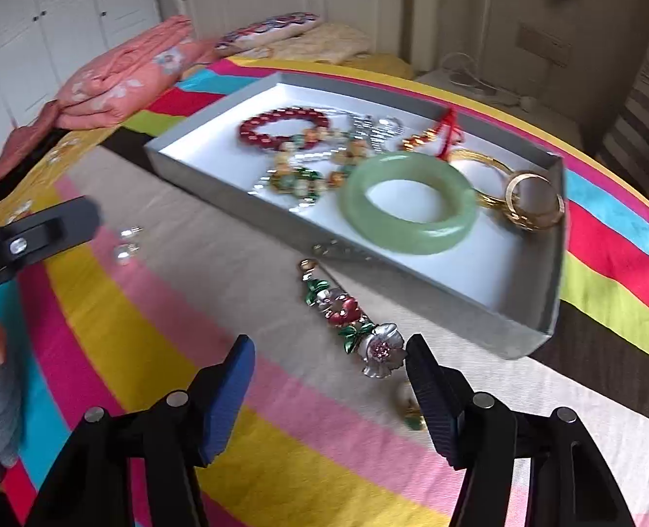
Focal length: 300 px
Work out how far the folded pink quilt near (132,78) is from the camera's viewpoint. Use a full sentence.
The camera's distance to the folded pink quilt near (132,78) comes out to 29.1 inches.
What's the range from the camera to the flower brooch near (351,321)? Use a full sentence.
The camera depth at the flower brooch near (351,321) is 5.3 inches.
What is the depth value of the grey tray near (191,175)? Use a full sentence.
In this image, the depth of the grey tray near (191,175) is roughly 7.1 inches.
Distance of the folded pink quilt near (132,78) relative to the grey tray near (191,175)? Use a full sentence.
The Euclidean distance from the grey tray near (191,175) to the folded pink quilt near (132,78) measures 39.5 inches.
